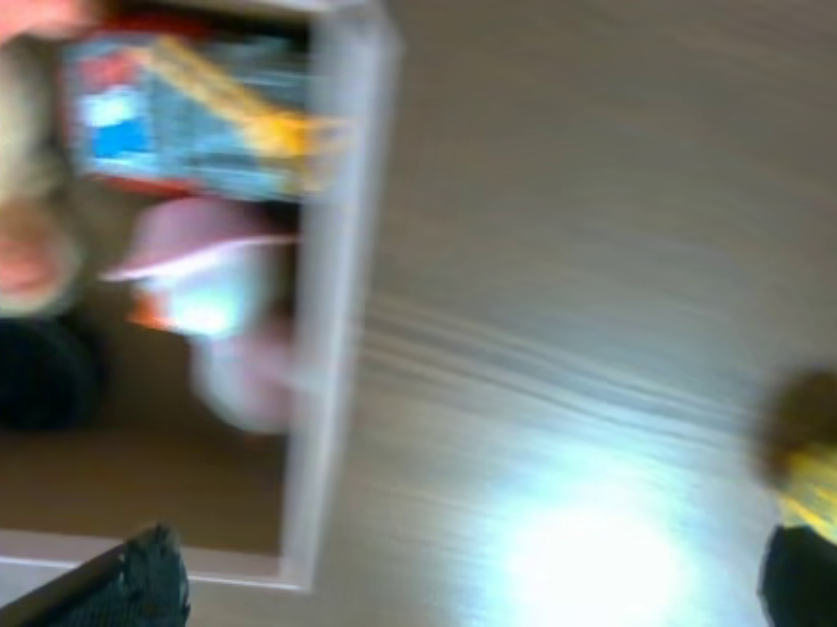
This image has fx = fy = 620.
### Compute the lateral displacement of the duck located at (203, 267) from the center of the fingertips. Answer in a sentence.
The arm's lateral step to align the jaws with the duck located at (203, 267) is 10.2 cm left.

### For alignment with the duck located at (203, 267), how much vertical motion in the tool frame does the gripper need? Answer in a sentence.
In the end effector's frame, the duck located at (203, 267)'s up/down displacement from the approach line is 0.2 cm up.

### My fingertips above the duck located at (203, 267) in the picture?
No.

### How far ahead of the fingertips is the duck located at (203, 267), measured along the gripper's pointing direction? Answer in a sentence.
Only counting the approach direction, the duck located at (203, 267) is forward of the fingertip plane by 14.1 cm.

